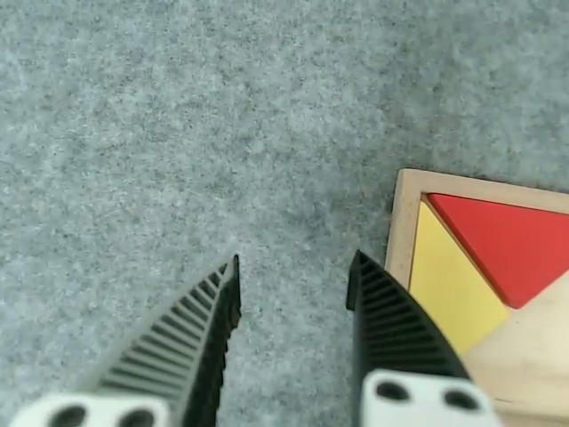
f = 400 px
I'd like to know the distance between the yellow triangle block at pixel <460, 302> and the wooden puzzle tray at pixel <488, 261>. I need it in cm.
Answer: about 2.3 centimeters
